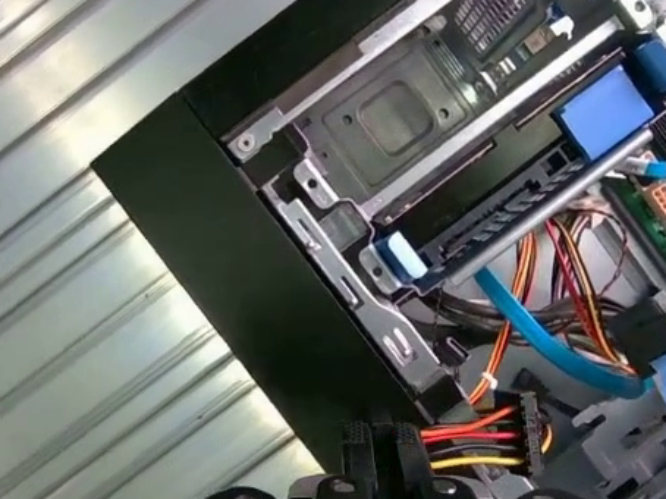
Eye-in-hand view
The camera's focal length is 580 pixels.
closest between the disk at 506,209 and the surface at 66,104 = the disk at 506,209
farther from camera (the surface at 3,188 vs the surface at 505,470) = the surface at 3,188
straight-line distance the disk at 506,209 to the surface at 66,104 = 28 centimeters
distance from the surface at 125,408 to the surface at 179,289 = 8 centimeters
